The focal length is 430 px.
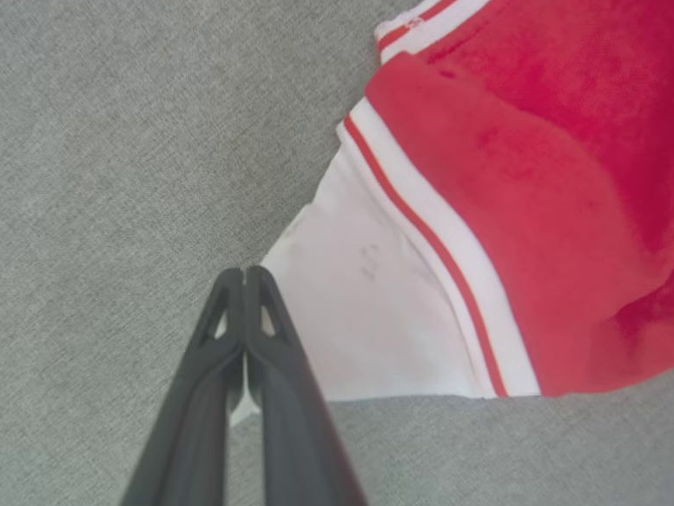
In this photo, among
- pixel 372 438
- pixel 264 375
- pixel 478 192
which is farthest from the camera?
pixel 372 438

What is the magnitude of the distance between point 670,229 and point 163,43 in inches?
7.47

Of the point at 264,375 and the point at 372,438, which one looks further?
the point at 372,438

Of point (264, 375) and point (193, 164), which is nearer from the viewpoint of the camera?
point (264, 375)

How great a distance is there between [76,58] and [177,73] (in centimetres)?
4.4

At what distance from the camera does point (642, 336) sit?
0.523 ft

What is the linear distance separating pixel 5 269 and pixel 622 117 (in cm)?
24.5

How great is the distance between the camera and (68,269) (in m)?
0.16

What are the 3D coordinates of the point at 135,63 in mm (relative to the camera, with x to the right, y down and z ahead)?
(-80, -76, 158)

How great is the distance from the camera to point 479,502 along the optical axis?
0.605 ft

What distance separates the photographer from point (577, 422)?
183 millimetres

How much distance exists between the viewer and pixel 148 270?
0.16 m

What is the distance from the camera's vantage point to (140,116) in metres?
0.16

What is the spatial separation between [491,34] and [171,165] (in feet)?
0.42

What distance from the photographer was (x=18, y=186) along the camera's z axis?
15.9cm

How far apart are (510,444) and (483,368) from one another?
0.05 m

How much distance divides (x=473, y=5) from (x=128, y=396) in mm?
203

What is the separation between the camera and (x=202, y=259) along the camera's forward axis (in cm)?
16.3

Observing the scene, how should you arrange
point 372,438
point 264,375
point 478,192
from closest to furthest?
1. point 264,375
2. point 478,192
3. point 372,438

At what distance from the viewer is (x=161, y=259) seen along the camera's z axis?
0.531ft

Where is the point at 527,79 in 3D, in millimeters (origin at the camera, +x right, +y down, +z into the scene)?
(68, -63, 163)

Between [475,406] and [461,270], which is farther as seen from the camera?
[475,406]

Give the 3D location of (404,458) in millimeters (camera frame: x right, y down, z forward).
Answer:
(26, 82, 177)
